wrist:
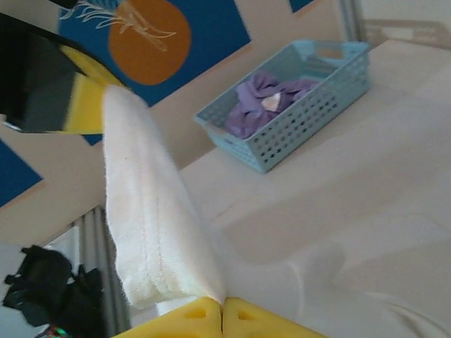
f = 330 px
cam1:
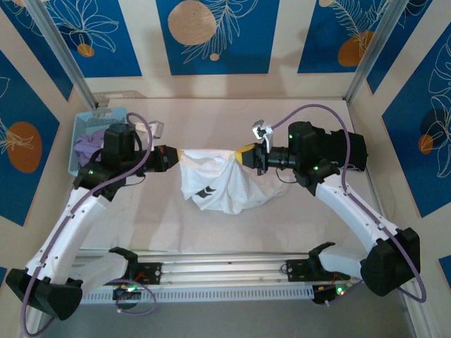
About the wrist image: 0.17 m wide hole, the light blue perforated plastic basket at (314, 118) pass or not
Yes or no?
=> no
